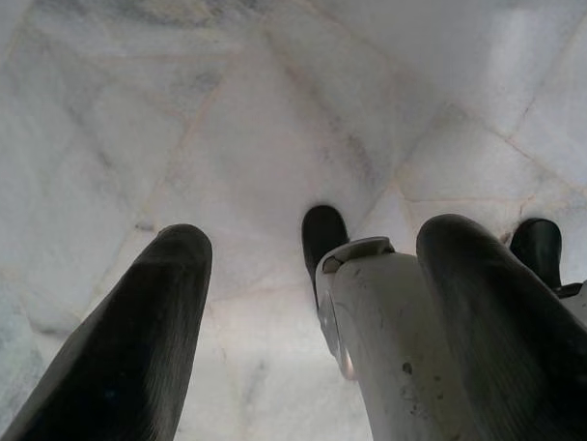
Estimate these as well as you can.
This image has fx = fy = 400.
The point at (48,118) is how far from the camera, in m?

~0.640 m

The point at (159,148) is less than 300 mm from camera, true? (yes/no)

no

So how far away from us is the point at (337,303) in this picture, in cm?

~21.6 cm

